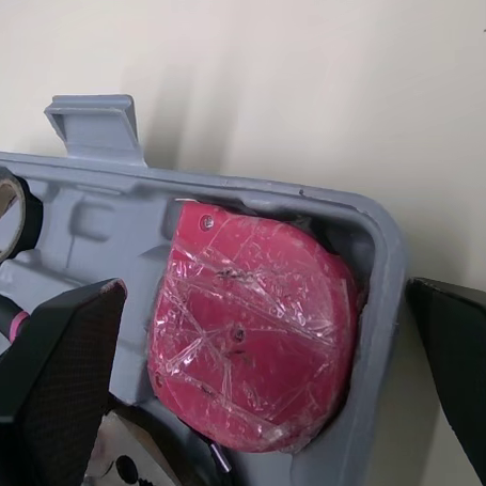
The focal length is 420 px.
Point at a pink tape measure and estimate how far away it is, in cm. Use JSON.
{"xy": [256, 327], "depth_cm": 10.4}
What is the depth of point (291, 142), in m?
0.12
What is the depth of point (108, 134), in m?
0.14
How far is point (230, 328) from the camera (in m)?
0.11
